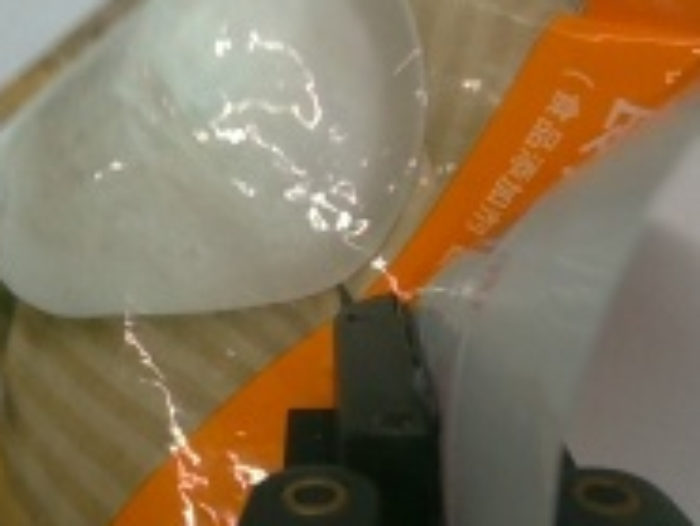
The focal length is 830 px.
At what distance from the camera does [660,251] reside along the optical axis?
15.5 cm

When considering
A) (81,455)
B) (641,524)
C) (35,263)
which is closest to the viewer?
(641,524)

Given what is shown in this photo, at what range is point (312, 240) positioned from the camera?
164 millimetres

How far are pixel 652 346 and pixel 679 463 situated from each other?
0.070 ft

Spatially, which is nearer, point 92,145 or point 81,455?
point 81,455

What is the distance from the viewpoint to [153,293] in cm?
16.4

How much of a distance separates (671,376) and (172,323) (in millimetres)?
93

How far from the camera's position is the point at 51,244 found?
0.559 ft

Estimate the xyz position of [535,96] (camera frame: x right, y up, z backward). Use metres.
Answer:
(0.037, 0.033, -0.170)

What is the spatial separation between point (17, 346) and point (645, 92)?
0.14m

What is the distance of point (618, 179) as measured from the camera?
15.6 centimetres

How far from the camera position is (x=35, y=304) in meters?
0.17

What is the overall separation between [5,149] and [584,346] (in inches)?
5.14

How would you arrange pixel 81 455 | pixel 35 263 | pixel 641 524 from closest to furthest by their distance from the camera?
pixel 641 524 < pixel 81 455 < pixel 35 263

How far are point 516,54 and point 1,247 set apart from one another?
11.5cm

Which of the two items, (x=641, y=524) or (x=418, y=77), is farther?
(x=418, y=77)

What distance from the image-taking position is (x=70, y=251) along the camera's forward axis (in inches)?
6.65

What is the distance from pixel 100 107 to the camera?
0.597 feet

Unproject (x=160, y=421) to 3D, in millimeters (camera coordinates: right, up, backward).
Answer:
(-34, -29, -147)

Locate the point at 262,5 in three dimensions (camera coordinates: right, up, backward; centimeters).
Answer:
(-2.0, 5.7, -18.8)

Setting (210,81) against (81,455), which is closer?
(81,455)

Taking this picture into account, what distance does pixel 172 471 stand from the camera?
5.50 inches

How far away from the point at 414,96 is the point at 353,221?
31mm
